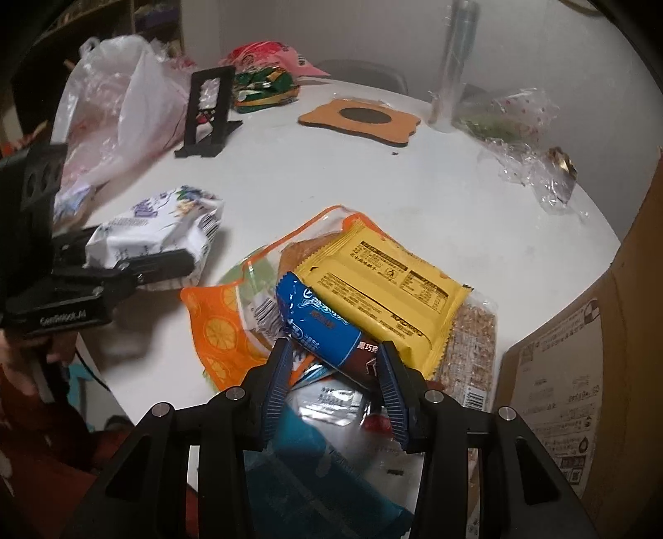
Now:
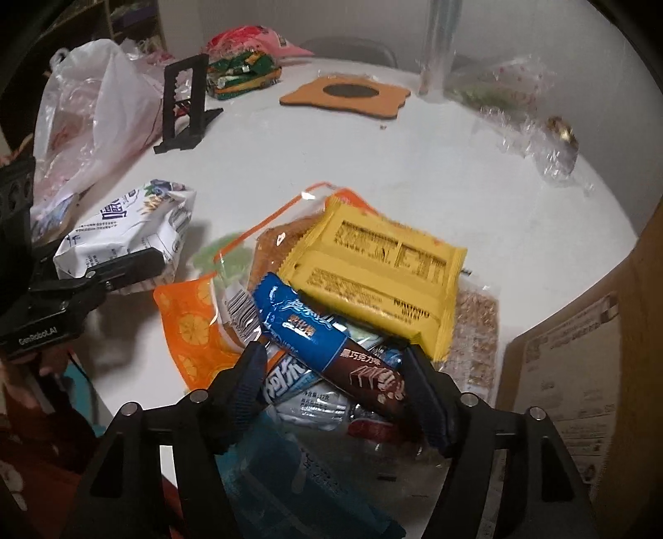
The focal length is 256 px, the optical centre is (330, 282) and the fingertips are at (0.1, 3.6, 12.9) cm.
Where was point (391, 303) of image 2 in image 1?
[389, 317]
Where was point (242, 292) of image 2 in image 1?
[269, 300]
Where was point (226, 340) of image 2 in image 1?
[254, 345]
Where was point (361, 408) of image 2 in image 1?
[373, 404]
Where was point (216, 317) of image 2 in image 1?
[241, 323]
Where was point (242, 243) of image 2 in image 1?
[268, 254]
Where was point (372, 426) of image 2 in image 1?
[384, 420]
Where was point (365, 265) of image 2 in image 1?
[377, 281]
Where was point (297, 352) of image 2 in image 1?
[317, 346]
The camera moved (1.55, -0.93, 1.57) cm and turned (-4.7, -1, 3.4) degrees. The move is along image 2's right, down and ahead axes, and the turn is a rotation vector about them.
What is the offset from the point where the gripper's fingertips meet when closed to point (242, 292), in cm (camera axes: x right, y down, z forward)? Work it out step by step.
In image 1: (269, 300)
Lens distortion: too large to triangulate
Depth by eye ≈ 13.4 cm
Right of the camera ≈ -4.8 cm
Down from the camera ≈ 0.6 cm
Offset = (right, down, depth) − fingertips = (-4.8, 0.6, 13.4) − (0.1, 3.6, 12.9) = (-4.9, -3.0, 0.5) cm
Between the fingers? no
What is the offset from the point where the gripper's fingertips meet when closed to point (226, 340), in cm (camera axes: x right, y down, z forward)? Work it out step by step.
In image 1: (254, 345)
Lens distortion: too large to triangulate
Depth by eye ≈ 12.4 cm
Right of the camera ≈ -5.5 cm
Down from the camera ≈ 3.0 cm
Offset = (right, down, depth) − fingertips = (-5.5, 3.0, 12.4) − (0.1, 3.6, 12.9) = (-5.6, -0.6, -0.5) cm
Between the fingers? no
